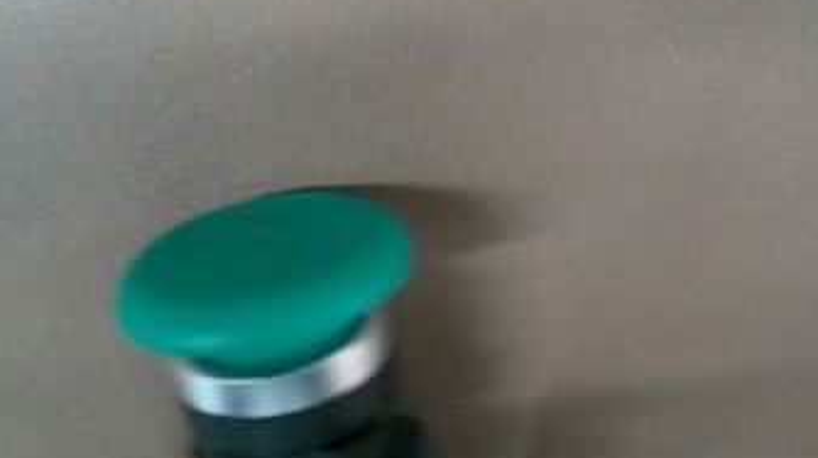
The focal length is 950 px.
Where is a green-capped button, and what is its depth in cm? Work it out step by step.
Location: (253, 290)
Edges: (121, 327), (410, 244)
Size in pixels = √((410 − 121)² + (327 − 244)²) = 301 px
True size ≈ 3.7 cm
Depth = focal length × true size ÷ size in pixels = 950 × 3.7 ÷ 301 = 11.7 cm
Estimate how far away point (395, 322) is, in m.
0.143
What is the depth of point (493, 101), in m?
0.132
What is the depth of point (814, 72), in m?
0.127
